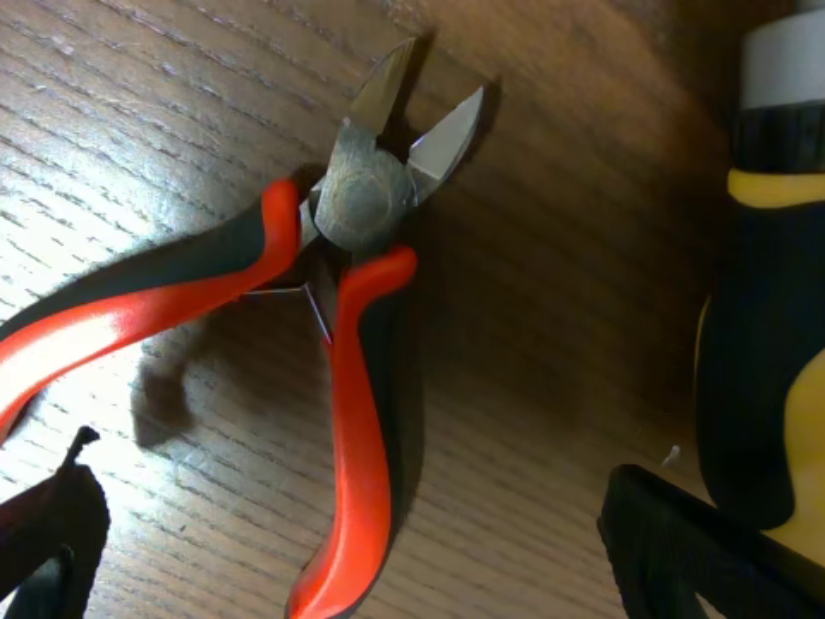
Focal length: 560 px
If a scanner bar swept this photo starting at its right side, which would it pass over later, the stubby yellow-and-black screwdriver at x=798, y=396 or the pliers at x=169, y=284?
the pliers

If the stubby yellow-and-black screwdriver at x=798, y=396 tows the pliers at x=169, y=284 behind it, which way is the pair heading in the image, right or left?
right

